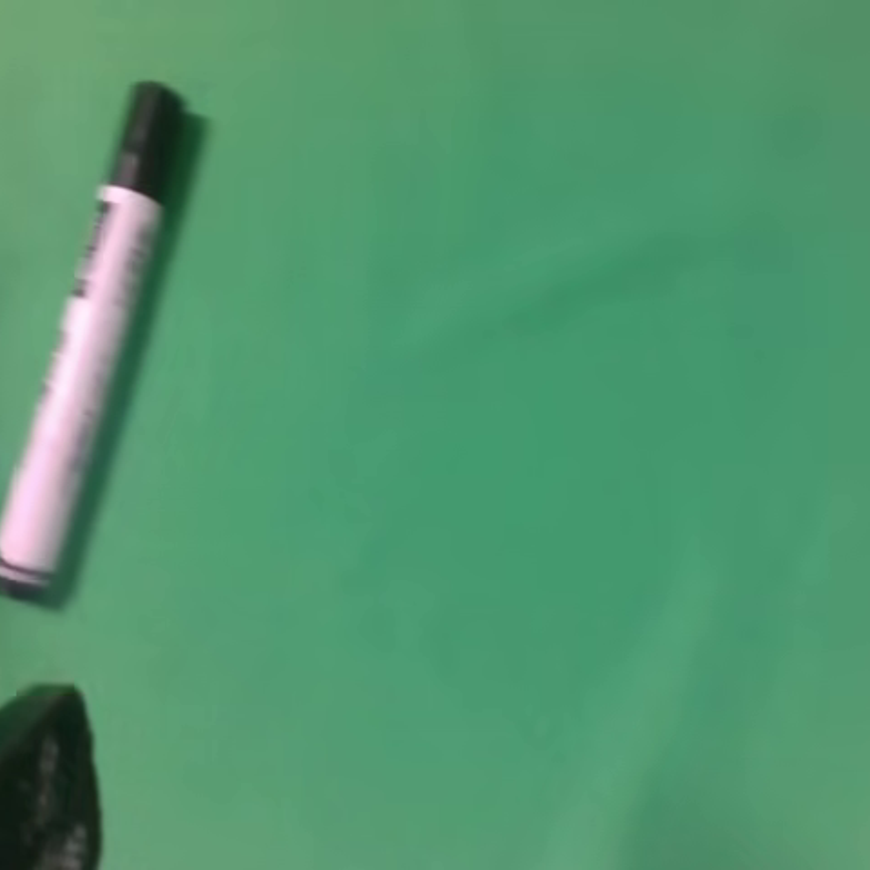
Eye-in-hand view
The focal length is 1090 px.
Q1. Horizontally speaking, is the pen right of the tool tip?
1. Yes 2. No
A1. 2

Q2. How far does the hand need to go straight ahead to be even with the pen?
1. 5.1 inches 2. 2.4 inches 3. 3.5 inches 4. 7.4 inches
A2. 4

